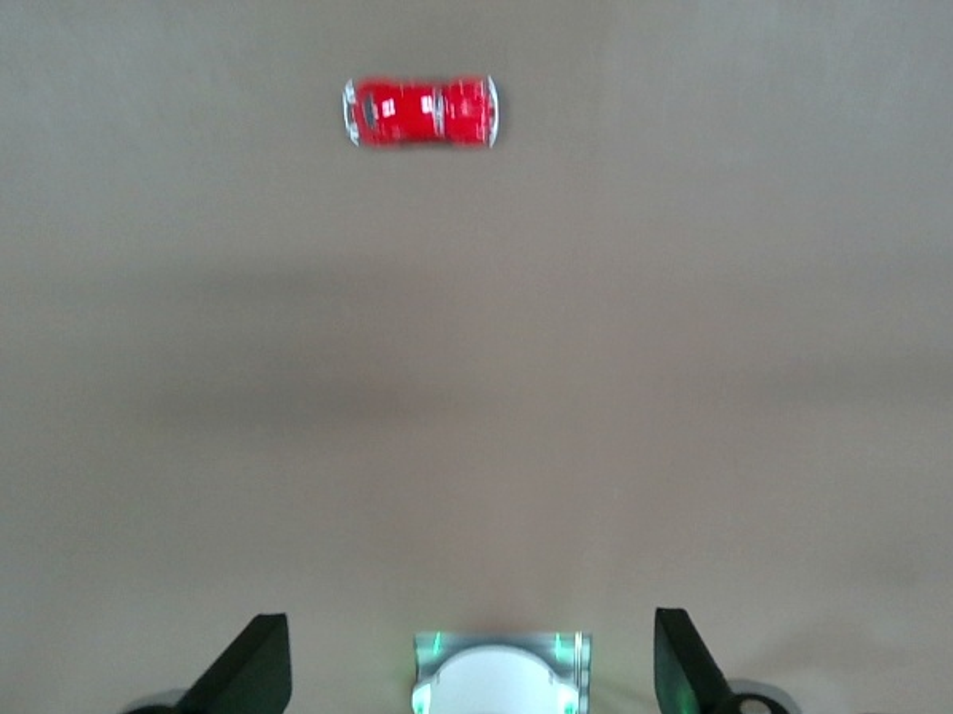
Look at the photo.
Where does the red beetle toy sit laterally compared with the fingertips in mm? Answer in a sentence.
I need to move sideways to line up with the red beetle toy, and the move is 59 millimetres left.
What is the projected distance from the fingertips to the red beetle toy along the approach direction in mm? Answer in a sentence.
To be level with the red beetle toy, the gripper must still advance 315 millimetres.
